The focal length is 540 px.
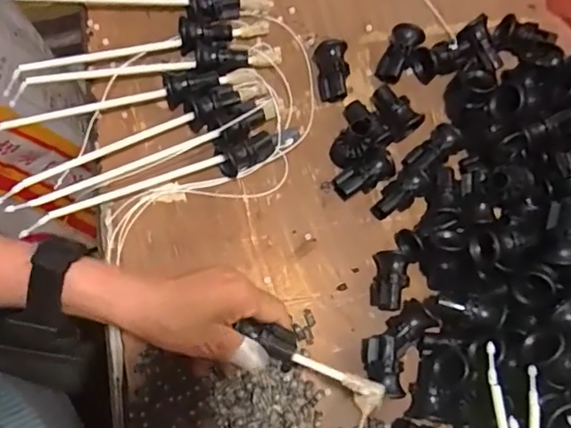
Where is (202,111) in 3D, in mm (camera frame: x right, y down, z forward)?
(-75, -83, 473)

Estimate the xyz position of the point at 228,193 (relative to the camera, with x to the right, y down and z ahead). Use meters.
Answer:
(-0.052, -0.015, 0.471)

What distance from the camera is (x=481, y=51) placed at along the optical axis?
0.529m

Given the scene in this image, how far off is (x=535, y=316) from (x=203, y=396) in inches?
10.15

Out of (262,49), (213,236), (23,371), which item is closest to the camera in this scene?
(23,371)

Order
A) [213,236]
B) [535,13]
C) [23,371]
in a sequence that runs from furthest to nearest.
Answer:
[535,13]
[213,236]
[23,371]

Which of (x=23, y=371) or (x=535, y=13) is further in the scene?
(x=535, y=13)

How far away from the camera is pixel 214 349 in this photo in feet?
1.109

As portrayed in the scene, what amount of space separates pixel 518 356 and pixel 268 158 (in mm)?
246

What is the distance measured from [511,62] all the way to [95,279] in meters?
0.430

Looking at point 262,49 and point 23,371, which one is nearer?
point 23,371

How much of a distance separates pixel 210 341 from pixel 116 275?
0.072 meters

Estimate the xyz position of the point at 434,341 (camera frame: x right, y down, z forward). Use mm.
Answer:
(114, 104, 437)

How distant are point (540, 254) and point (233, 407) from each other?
0.257 meters

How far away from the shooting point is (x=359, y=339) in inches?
17.49

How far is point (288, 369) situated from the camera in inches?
16.61

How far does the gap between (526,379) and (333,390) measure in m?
0.137

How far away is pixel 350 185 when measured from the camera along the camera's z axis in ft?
1.555

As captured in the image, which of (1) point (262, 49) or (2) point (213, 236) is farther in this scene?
(1) point (262, 49)

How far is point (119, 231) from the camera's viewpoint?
43.9cm

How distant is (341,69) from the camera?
19.59 inches

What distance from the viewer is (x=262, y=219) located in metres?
0.470

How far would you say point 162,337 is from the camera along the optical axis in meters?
0.327
